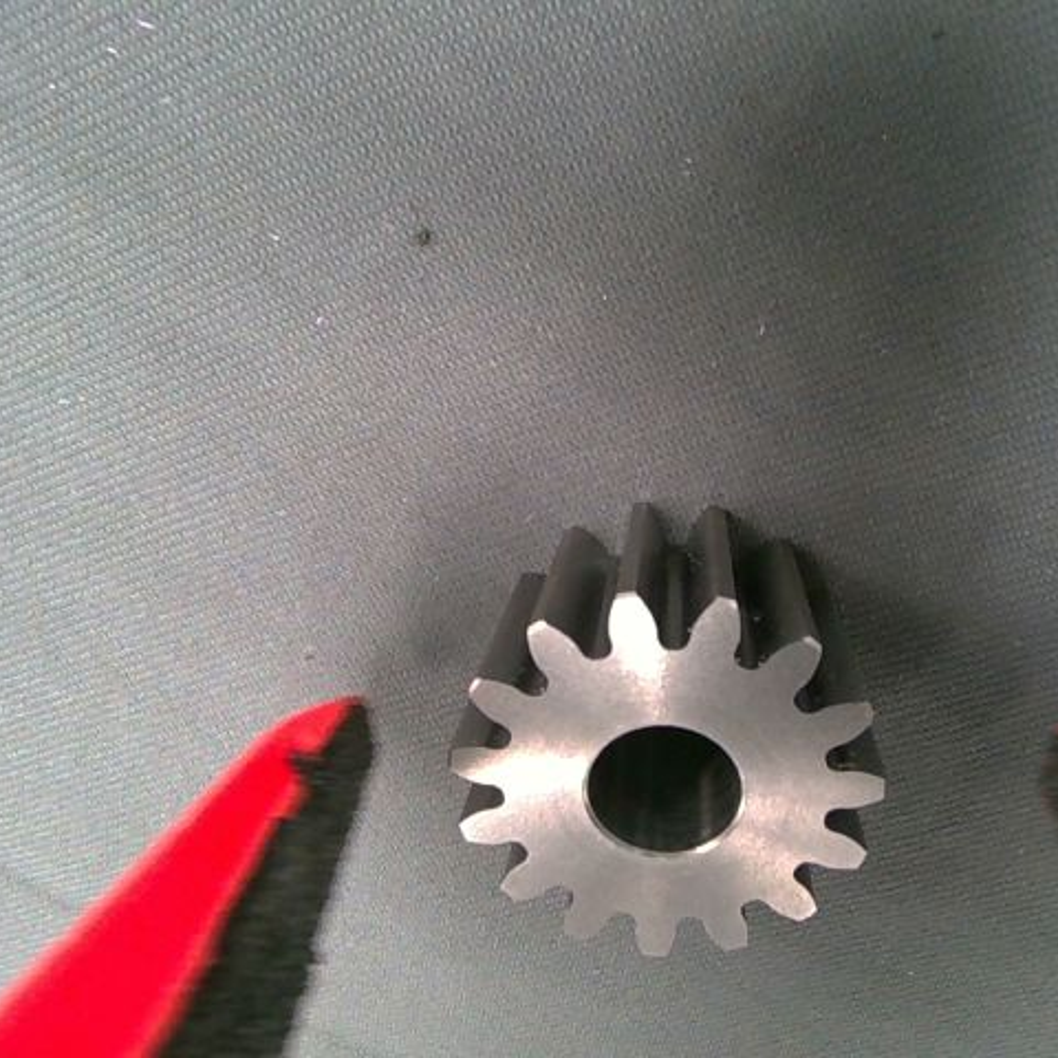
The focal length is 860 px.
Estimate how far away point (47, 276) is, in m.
0.090
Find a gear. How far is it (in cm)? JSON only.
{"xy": [673, 666], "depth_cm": 7.5}
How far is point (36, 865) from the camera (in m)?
0.121
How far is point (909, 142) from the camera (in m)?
0.081
